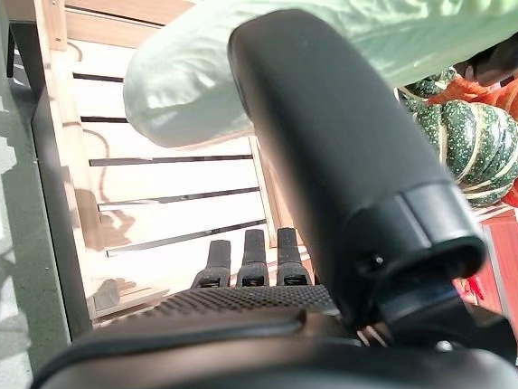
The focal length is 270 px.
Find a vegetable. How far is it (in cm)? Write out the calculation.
Location: (479, 142)
Opposite edges: (450, 101), (511, 187)
Apparent size = √((511 − 450)² + (187 − 101)²) = 105 px
Actual size ≈ 15.1 cm
Depth = focal length × actual size ÷ apparent size = 270 × 15.1 ÷ 105 = 38.8 cm
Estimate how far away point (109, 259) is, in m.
0.407
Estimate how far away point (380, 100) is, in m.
0.062
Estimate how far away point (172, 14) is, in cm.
43.8
